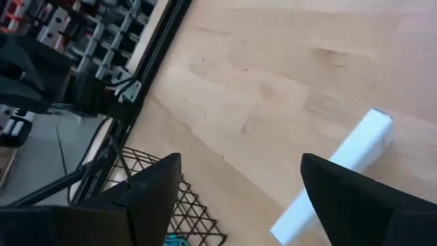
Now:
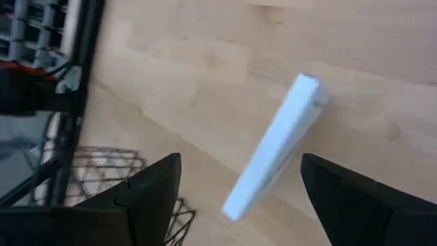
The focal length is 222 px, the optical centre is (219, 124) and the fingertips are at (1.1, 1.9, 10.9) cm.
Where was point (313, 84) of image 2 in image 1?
[385, 119]
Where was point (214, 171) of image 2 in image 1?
[254, 198]
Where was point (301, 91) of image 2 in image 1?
[371, 125]
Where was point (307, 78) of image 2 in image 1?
[379, 114]
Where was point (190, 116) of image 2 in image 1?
[238, 141]
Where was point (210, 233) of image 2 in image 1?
out of view
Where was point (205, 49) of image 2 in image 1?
[262, 81]
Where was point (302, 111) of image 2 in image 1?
[368, 144]
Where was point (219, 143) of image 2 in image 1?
[265, 172]
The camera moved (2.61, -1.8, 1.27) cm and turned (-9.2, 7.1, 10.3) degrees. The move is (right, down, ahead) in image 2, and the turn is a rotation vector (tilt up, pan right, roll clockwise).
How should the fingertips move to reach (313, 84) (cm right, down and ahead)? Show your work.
In image 1: (385, 119)
Lens distortion: small
Without the rotation = (385, 119) rotated by (9.2, -7.1, -10.3) degrees = (343, 59)
Parallax in x = 343 - 313 = 30 px
Pixels from centre = 343 - 219 = 124 px
Depth = (focal length × move right - pixels from centre × move ahead) / parallax = (222 × 2.61 - 124 × 1.27) / 30 = (579.42 - 157.48) / 30 = 421.94 / 30 = 14.1 cm
Right of the camera = (x - centre x) × depth / focal length = (313 - 219) × 14.1 / 222 = 6.0 cm
Down from the camera = (y - centre y) × depth / focal length = (84 - 124) × 14.1 / 222 = -2.5 cm
Offset = (right, down, depth) - fingertips = (6.0, -2.5, 14.1) - (1.1, 1.9, 10.9) = (4.9, -4.4, 3.2) cm
If I closed now, would that point be between the fingertips? no
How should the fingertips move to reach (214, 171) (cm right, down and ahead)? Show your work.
In image 1: (254, 198)
Lens distortion: small
Without the rotation = (254, 198) rotated by (9.2, -7.1, -10.3) degrees = (234, 155)
Parallax in x = 234 - 214 = 20 px
Pixels from centre = 234 - 219 = 15 px
Depth = (focal length × move right - pixels from centre × move ahead) / parallax = (222 × 2.61 - 15 × 1.27) / 20 = (579.42 - 19.05) / 20 = 560.37 / 20 = 28.0 cm
Right of the camera = (x - centre x) × depth / focal length = (214 - 219) × 28.0 / 222 = -0.6 cm
Down from the camera = (y - centre y) × depth / focal length = (171 - 124) × 28.0 / 222 = 5.9 cm
Offset = (right, down, depth) - fingertips = (-0.6, 5.9, 28.0) - (1.1, 1.9, 10.9) = (-1.7, 4.0, 17.1) cm
If I closed now, would that point be between the fingertips? no
